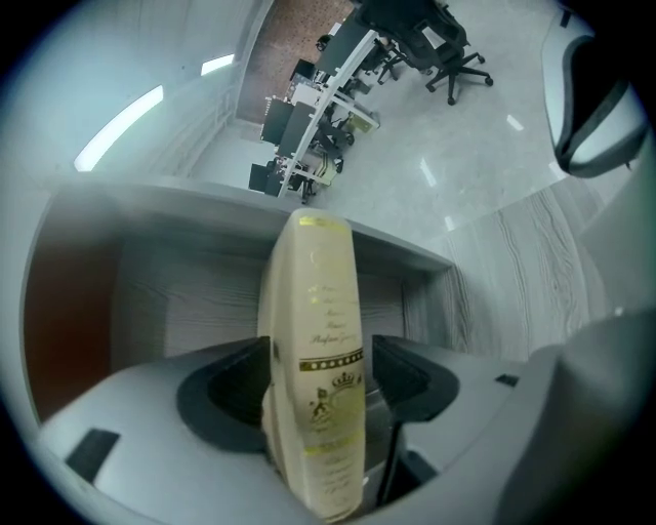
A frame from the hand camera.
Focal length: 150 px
point (402, 196) vs point (257, 395) closest - point (257, 395)
the book at pixel (317, 349) depth from viewpoint - 66 mm
viewer distance to point (301, 278) - 75 mm
camera-to-point (256, 125) distance - 2973 mm
